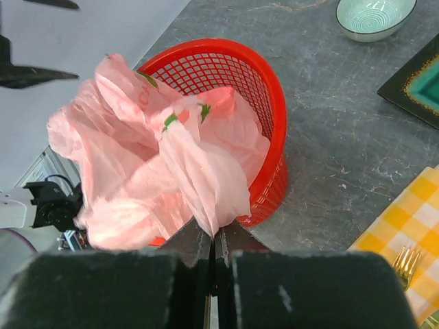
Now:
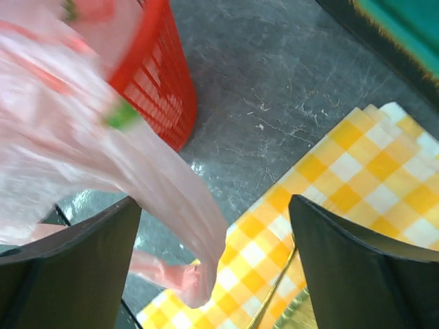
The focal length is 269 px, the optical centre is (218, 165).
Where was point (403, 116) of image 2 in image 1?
out of view
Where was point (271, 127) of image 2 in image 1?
[353, 186]
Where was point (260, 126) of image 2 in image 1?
[343, 185]
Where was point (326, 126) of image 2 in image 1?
[402, 183]
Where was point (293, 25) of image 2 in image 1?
[361, 112]
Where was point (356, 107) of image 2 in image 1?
[427, 167]
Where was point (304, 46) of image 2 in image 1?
[372, 125]
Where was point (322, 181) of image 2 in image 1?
[409, 228]
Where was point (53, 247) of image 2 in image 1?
on the gripper
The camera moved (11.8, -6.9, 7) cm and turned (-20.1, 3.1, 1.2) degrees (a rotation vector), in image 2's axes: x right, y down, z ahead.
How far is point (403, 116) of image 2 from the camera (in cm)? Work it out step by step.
Match in image 1: out of view, so can't triangulate
Depth ≈ 27.8 cm
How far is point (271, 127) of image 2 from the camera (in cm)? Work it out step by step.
Match in image 1: (353, 186)
Lens distortion: small
With the camera's turn undone = (353, 186) rotated by (20.1, -3.1, -1.2) degrees = (339, 88)
Parallax in x = 339 − 271 = 68 px
Pixels from centre = 339 − 218 = 121 px
Depth = (focal length × move right − pixels from centre × move ahead) ÷ parallax = (269 × 11.8 − 121 × 7) ÷ 68 = (3174.2 − 847) ÷ 68 = 2327.2 ÷ 68 = 34.2 cm
